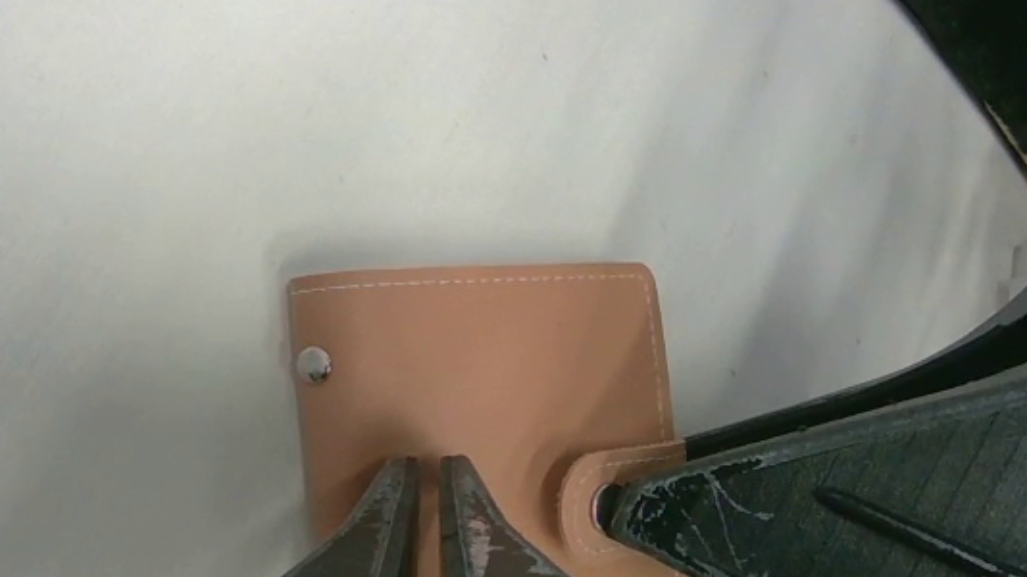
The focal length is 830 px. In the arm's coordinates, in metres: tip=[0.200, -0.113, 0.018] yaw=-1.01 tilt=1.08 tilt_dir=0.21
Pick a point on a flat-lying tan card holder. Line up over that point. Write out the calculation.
Flat-lying tan card holder: at (495, 360)
Where the gripper would land: (387, 475)
Gap right in the image ≈ 0.016 m
Gap up in the image ≈ 0.022 m
Image right, in the arm's axes = (cos(yaw), sin(yaw)) = (cos(-1.01), sin(-1.01)) = (0.532, -0.847)
Image up, in the arm's axes = (-sin(yaw), cos(yaw)) = (0.847, 0.532)
Move = gap right · image right + gap up · image up = 0.016 · (0.532, -0.847) + 0.022 · (0.847, 0.532) = (0.027, -0.002) m
Target = tip + move = (0.200, -0.113) + (0.027, -0.002) = (0.227, -0.115) m
Distance to move = √(0.027² + (-0.002)²) = 0.027 m
Lined up before moving (within 0.02 m)? 0.027 ≥ 0.02, so no
